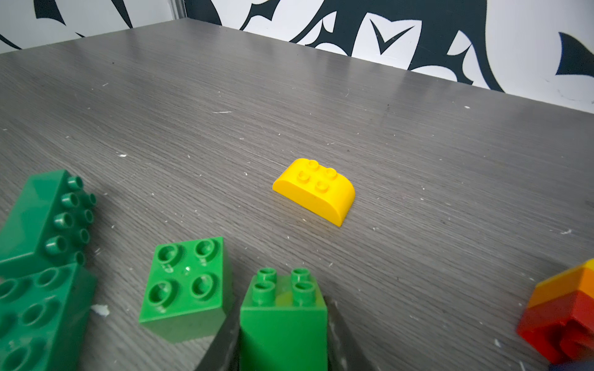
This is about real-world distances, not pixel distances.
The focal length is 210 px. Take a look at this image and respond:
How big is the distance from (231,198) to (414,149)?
0.201m

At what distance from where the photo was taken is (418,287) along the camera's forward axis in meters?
0.129

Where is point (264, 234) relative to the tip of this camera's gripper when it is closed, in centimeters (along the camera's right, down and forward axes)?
(-1.7, -1.9, 5.3)

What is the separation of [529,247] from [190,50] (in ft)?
1.862

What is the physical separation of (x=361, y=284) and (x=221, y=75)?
35.4cm

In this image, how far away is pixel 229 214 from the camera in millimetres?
159

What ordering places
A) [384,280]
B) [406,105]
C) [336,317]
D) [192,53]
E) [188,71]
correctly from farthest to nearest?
[192,53] → [188,71] → [406,105] → [384,280] → [336,317]

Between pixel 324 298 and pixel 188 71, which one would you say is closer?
pixel 324 298

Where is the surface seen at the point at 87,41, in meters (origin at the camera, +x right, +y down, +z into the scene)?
(-0.435, -0.297, 0.452)

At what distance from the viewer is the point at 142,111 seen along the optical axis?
25.8cm

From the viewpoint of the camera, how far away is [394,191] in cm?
18.4

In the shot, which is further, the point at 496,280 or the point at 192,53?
the point at 192,53

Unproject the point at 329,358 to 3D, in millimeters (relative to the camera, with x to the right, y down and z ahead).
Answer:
(15, 58, 75)

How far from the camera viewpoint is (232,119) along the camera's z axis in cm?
25.3

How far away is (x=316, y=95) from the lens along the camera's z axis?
31.2 centimetres

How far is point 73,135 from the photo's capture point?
21.9 centimetres

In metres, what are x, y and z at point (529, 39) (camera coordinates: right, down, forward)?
(0.409, -0.232, 0.350)

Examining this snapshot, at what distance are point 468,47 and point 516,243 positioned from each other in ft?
1.331

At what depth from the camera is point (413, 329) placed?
11.3cm

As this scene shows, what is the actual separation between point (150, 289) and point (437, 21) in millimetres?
569

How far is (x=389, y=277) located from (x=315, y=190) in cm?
7.1

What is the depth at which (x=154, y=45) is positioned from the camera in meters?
0.449

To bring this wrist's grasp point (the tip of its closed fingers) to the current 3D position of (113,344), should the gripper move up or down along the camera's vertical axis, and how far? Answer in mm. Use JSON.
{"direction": "down", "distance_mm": 22}

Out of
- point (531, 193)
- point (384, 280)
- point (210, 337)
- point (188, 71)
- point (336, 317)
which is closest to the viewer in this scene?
point (336, 317)

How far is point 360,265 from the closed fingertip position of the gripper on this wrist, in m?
0.063

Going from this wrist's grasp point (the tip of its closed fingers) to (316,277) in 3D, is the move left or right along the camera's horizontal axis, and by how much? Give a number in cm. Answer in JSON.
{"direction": "right", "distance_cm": 1.8}

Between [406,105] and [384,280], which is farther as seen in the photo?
[406,105]
